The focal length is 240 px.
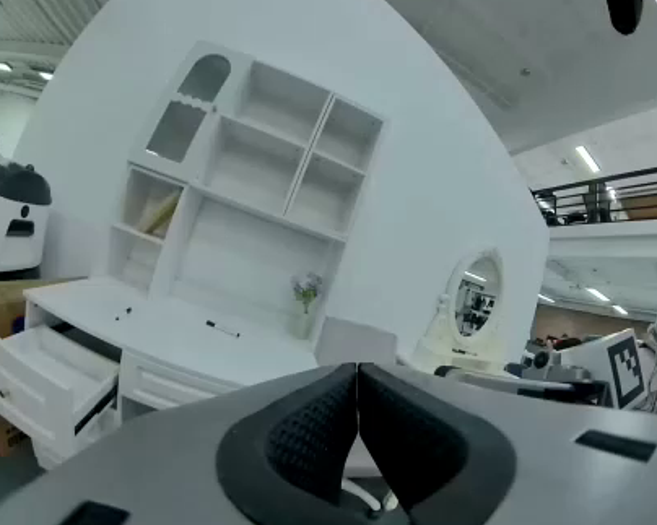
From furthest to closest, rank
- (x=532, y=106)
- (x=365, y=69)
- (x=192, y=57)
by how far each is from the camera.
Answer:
(x=532, y=106), (x=365, y=69), (x=192, y=57)

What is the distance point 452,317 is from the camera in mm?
1514

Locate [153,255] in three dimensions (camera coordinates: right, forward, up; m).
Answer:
(-0.875, 1.114, 0.022)

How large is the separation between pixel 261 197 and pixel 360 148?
62.9cm

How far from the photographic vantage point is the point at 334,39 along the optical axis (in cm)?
123.2

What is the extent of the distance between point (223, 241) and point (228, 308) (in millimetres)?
337

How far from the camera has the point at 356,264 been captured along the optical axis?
4.415ft

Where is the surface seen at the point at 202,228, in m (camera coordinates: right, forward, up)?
(-0.634, 1.173, 0.165)

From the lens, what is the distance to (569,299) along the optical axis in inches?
203.04

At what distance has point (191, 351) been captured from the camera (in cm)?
72.0

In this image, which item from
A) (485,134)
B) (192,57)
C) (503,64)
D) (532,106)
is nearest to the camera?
(192,57)

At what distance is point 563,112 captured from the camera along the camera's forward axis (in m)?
3.412

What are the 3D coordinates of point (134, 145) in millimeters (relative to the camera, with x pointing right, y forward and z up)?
(-831, 840, 475)

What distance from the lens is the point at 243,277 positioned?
123.3cm

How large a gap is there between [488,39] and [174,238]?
5.688m

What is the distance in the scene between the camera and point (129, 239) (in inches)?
40.92

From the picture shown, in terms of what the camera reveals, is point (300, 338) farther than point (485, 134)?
No

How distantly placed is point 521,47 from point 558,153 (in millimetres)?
2640

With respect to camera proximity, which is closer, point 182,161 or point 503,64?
point 182,161

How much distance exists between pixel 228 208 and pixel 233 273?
1.080ft

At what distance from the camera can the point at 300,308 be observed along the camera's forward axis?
4.289ft

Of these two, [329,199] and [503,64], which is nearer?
[329,199]

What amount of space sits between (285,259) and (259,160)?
53.8 cm
